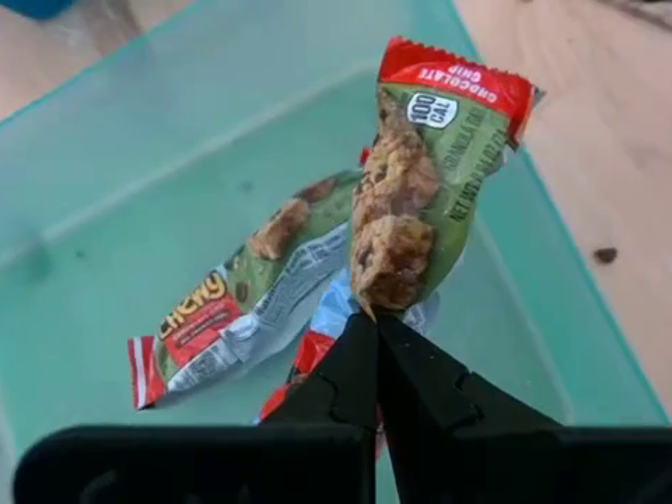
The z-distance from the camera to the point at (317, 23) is 0.19 m.
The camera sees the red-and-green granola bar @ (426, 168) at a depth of 0.10 m.
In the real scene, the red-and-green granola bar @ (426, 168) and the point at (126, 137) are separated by 0.16 m, point to point.
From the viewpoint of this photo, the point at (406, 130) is 0.10 m away.
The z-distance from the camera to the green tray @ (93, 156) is 0.21 m.
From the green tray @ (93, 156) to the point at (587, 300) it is 0.22 m.
